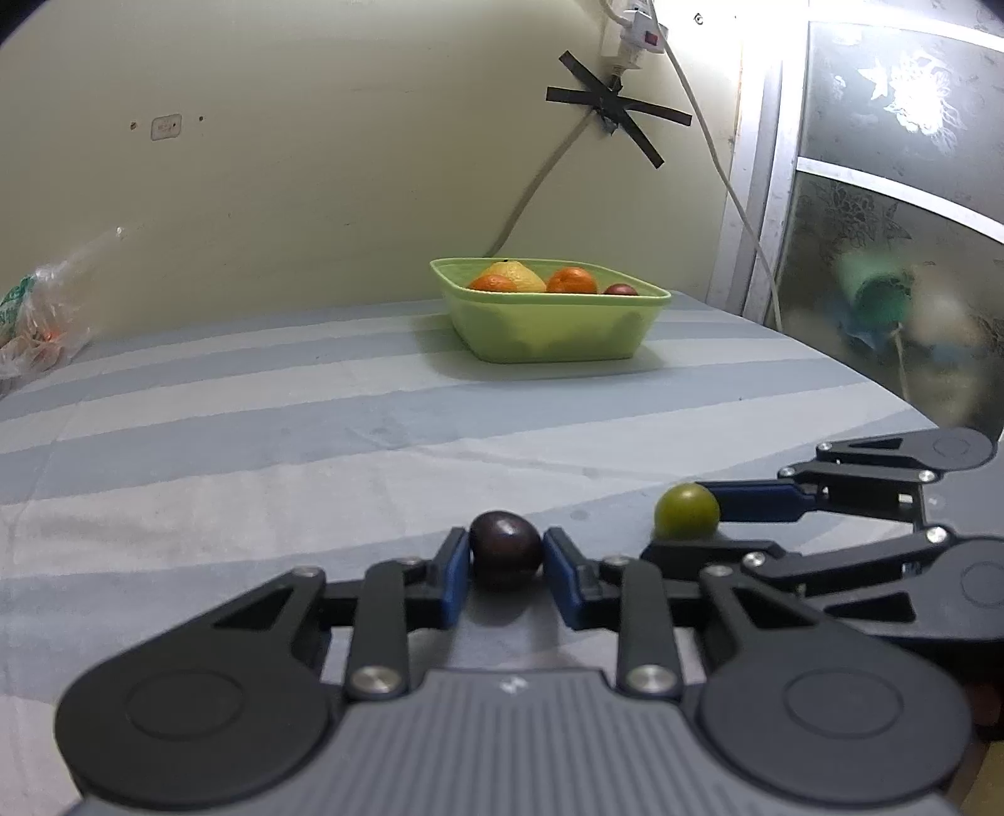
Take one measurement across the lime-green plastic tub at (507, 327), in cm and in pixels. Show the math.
True size ≈ 15.6 cm
Opposite edges: (448, 310), (660, 310)
Size in the image = 660 - 448 = 212 px
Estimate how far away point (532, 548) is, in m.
0.15
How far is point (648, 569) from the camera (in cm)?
10.4
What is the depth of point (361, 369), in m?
0.30
